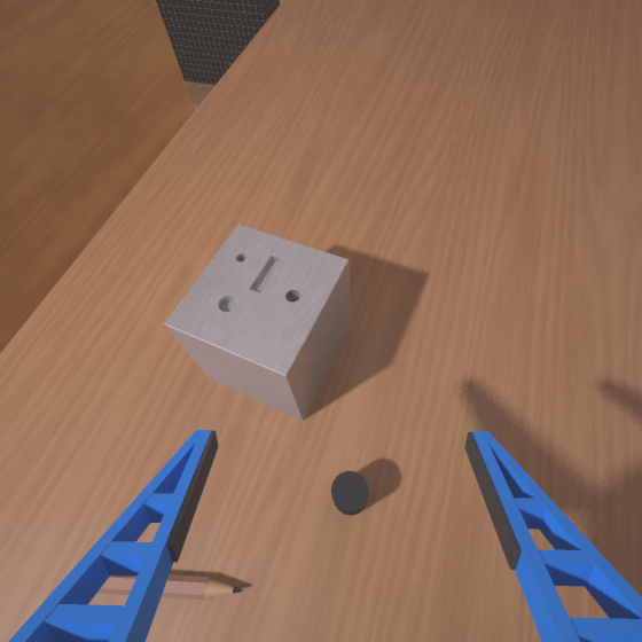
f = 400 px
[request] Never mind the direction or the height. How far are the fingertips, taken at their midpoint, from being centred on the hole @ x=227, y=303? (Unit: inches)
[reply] 4.2 inches
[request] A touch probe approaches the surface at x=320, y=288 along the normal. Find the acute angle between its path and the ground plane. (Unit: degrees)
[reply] 90 degrees
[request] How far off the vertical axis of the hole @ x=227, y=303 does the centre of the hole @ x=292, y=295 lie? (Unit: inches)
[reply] 1.4 inches
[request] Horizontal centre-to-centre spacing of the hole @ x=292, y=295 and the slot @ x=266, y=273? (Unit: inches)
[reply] 0.9 inches
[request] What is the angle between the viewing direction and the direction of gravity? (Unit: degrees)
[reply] 30 degrees
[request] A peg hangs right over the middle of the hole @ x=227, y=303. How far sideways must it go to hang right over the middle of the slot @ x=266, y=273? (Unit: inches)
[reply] 1.1 inches
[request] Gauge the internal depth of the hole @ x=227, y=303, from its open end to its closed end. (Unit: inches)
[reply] 0.2 inches
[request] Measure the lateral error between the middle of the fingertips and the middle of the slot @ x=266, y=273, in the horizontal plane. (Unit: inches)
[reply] 4.5 inches
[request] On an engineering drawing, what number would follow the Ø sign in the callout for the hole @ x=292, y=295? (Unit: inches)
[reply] 0.3 inches
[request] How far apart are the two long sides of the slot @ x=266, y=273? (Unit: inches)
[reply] 0.3 inches
